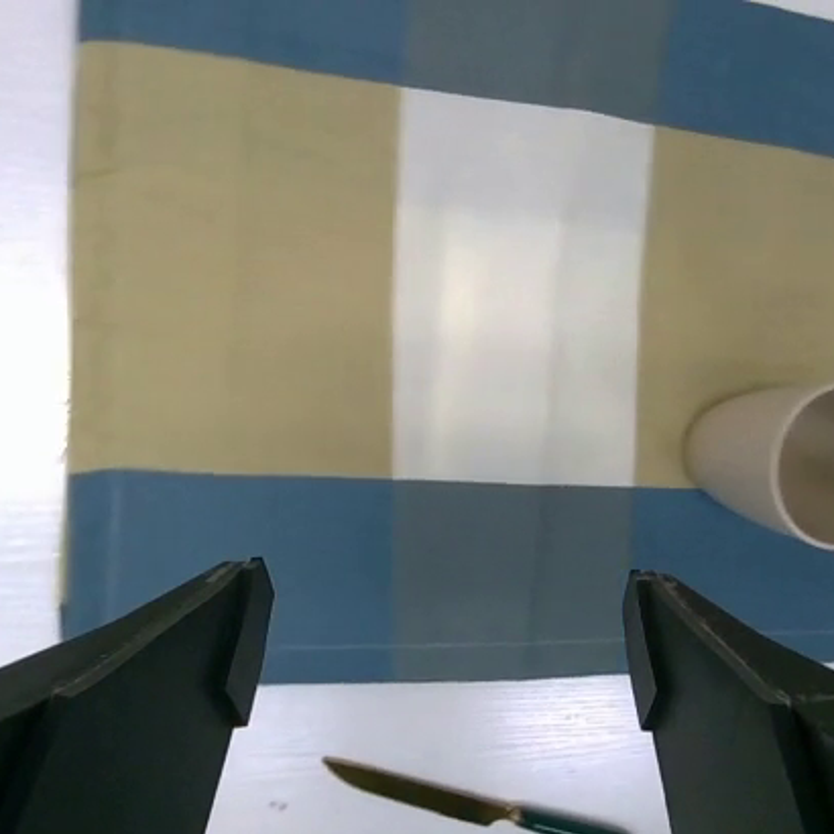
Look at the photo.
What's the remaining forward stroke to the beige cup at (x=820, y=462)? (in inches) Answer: 7.6 inches
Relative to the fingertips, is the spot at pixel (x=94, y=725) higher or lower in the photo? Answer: lower
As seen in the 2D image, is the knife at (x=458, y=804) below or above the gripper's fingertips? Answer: below
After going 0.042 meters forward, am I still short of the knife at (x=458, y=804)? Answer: yes
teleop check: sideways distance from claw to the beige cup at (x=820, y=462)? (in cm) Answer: 18.2 centimeters right
